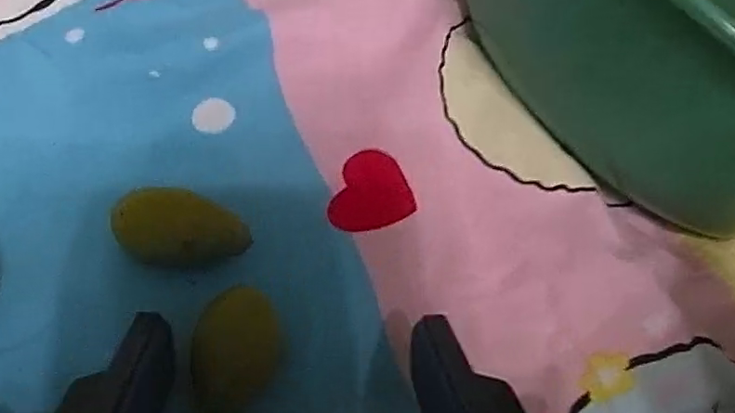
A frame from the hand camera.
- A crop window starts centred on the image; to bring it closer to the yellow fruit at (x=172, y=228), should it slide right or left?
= left
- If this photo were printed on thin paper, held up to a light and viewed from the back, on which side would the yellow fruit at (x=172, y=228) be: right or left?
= right
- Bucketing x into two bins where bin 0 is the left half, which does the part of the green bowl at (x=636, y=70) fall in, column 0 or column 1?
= column 1
